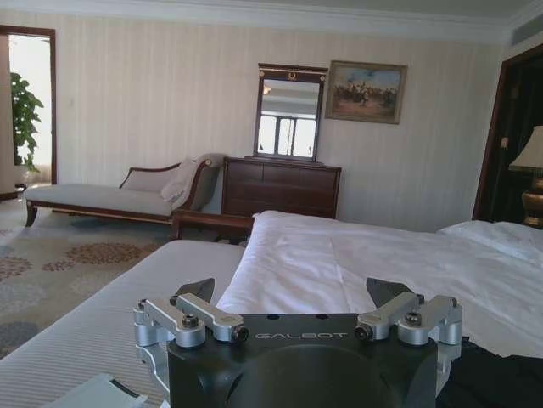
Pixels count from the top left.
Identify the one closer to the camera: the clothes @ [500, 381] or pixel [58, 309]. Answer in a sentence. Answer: Comparing the clothes @ [500, 381] and pixel [58, 309], the smaller distance from the camera belongs to the clothes @ [500, 381].
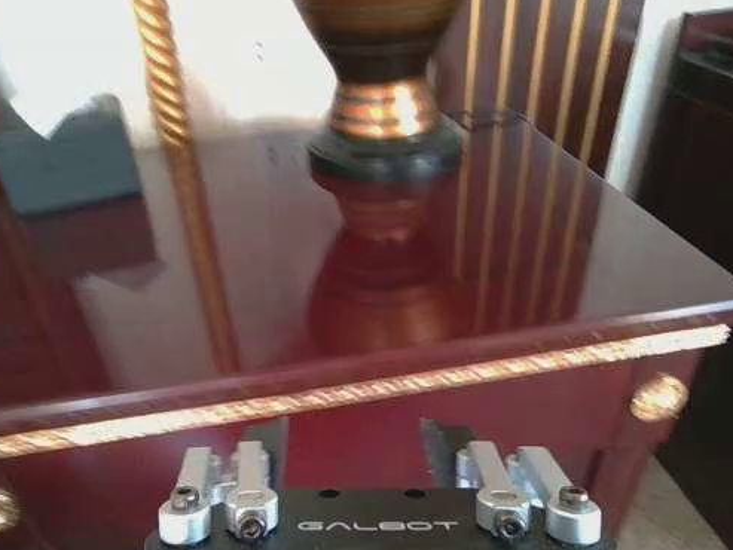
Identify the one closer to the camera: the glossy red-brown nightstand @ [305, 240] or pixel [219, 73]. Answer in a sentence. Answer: Comparing the glossy red-brown nightstand @ [305, 240] and pixel [219, 73], the smaller distance from the camera belongs to the glossy red-brown nightstand @ [305, 240].
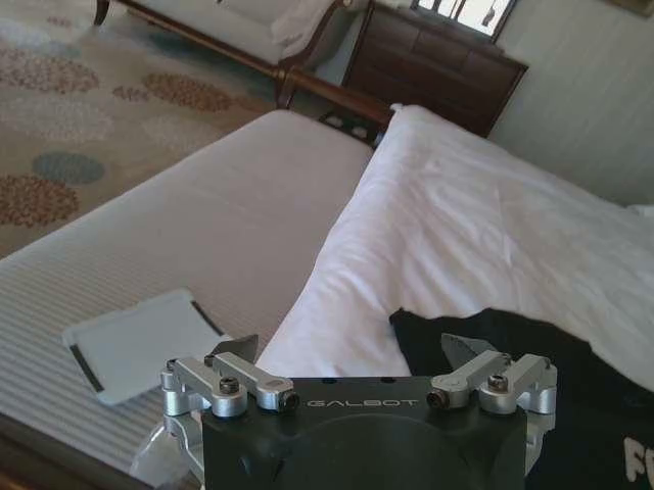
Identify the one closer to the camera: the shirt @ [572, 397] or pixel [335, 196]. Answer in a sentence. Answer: Comparing the shirt @ [572, 397] and pixel [335, 196], the smaller distance from the camera belongs to the shirt @ [572, 397].
